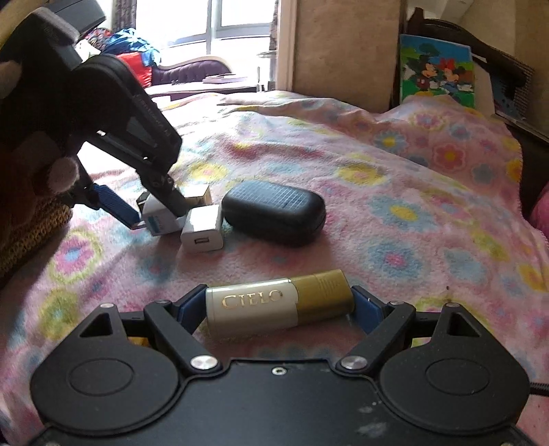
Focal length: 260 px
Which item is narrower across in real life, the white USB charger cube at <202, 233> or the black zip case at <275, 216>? the white USB charger cube
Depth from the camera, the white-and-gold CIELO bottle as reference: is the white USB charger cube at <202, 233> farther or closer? farther
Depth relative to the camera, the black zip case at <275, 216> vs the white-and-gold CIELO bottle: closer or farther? farther
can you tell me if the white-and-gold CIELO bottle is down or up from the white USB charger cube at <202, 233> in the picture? down
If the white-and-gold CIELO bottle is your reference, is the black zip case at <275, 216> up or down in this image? up
